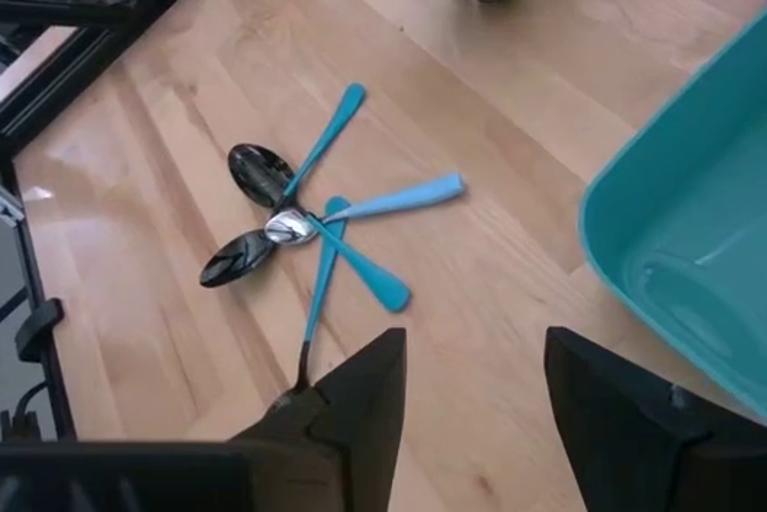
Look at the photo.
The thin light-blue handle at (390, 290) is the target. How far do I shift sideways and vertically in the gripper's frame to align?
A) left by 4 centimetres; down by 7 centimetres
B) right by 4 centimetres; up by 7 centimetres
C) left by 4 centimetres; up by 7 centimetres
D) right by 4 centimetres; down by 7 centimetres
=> A) left by 4 centimetres; down by 7 centimetres
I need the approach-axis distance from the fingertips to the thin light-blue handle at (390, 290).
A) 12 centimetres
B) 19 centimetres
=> B) 19 centimetres
